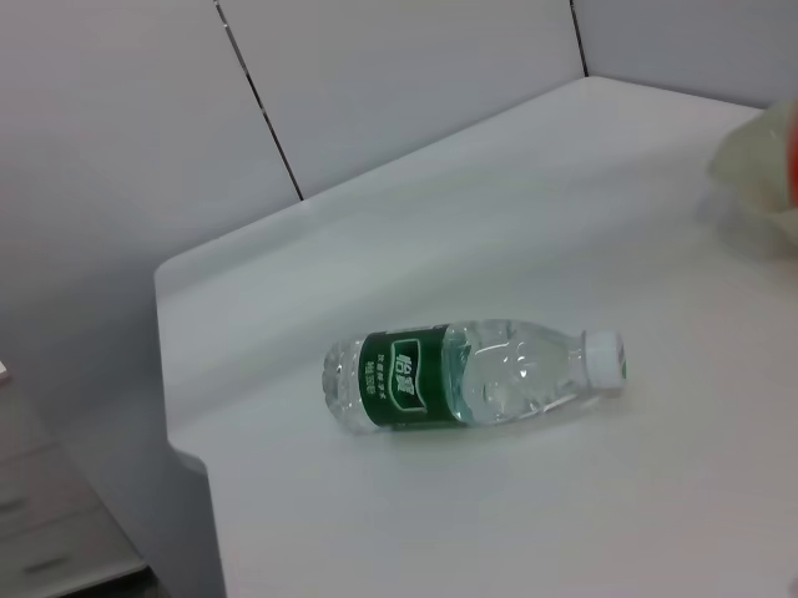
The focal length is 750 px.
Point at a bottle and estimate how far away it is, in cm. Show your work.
Position in the image: (486, 373)
Endpoints: (323, 385), (625, 362)
Size in the image = sqrt((625 - 323)^2 + (385 - 362)^2) = 303 px
Actual size: about 18.0 cm
Depth = focal length * actual size / size in the image = 750 * 18.0 / 303 = 44.6 cm
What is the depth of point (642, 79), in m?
0.880
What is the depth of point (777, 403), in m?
0.393
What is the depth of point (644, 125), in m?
0.778
